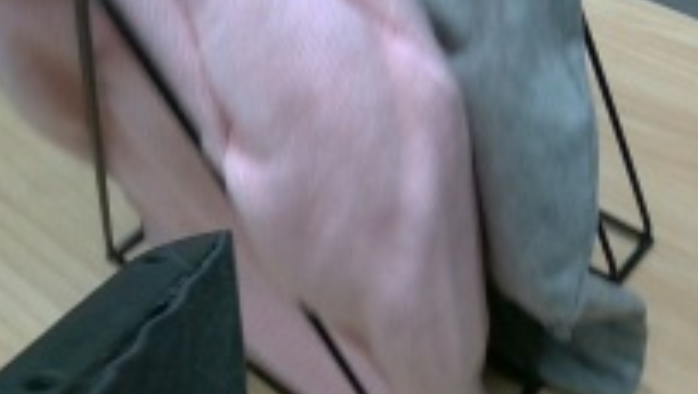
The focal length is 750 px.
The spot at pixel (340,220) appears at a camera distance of 18.6 cm.
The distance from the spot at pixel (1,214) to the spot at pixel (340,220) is 25.7 cm.
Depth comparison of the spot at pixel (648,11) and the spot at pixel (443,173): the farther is the spot at pixel (648,11).
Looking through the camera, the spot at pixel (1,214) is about 38.7 cm away.
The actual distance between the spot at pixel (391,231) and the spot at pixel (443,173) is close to 2.0 cm.
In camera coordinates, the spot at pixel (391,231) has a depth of 18.7 cm.
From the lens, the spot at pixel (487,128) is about 19.2 cm away.
